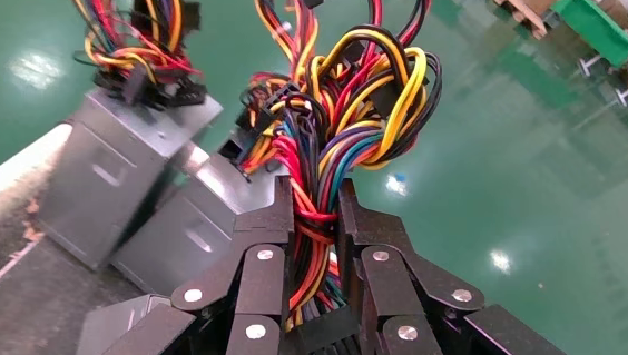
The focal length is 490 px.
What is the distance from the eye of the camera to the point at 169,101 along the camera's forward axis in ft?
1.021

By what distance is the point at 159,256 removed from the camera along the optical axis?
0.365 metres

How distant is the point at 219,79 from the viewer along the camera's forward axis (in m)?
2.135

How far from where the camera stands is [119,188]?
0.320 meters

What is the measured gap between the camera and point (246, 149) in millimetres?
341

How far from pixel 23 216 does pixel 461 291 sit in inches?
14.71

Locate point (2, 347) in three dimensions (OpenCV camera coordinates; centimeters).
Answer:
(-21.1, 11.5, 31.1)

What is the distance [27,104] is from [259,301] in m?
1.592

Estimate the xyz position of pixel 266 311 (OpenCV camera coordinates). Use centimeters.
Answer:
(-0.9, 2.6, 9.5)

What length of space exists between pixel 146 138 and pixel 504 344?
0.830ft

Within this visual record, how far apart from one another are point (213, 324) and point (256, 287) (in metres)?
0.012

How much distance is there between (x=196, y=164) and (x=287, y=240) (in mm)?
246

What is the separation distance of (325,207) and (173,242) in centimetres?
23.5

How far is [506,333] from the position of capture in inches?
3.67

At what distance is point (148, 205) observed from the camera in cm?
34.0

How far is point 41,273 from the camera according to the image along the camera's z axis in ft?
1.164

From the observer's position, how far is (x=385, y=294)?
0.102 metres

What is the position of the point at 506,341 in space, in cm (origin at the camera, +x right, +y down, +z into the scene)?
(3.5, 3.0, 9.1)
